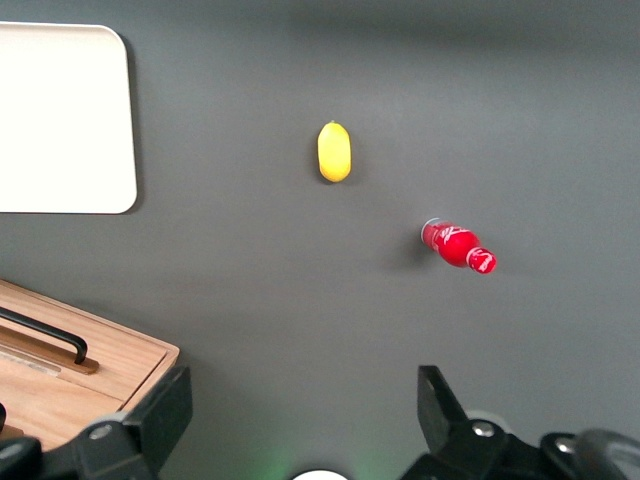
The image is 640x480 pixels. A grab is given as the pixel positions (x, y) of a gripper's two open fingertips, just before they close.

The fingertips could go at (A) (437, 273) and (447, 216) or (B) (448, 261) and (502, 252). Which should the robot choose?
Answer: B

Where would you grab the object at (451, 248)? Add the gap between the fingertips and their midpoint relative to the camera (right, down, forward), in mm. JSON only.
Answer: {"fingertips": [[463, 284], [476, 227]], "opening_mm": 72, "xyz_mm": [177, 19, 468]}

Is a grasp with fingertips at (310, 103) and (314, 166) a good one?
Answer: No

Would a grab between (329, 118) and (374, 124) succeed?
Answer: No

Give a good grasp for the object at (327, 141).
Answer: [[311, 153], [355, 152]]

